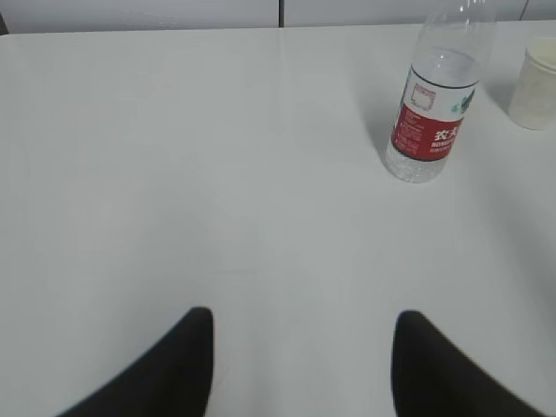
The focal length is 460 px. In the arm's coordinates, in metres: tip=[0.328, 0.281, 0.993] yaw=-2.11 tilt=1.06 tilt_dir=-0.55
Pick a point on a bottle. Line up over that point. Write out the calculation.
Bottle: at (432, 98)
Where the gripper would land: below the picture
Offset right in the picture ≈ 0.122 m
Offset up in the picture ≈ 0.299 m
Picture right, in the arm's axes = (cos(yaw), sin(yaw)) = (cos(-2.11), sin(-2.11)) = (-0.513, -0.858)
Picture up, in the arm's axes = (-sin(yaw), cos(yaw)) = (0.858, -0.513)
Move = offset right · picture right + offset up · picture up = 0.122 · (-0.513, -0.858) + 0.299 · (0.858, -0.513) = (0.194, -0.258) m
Target = tip + move = (0.328, 0.281) + (0.194, -0.258) = (0.522, 0.023) m
Length of the move = √(0.194² + (-0.258)²) = 0.323 m
Lined up before moving (within 0.02 m)? 0.323 ≥ 0.02, so no
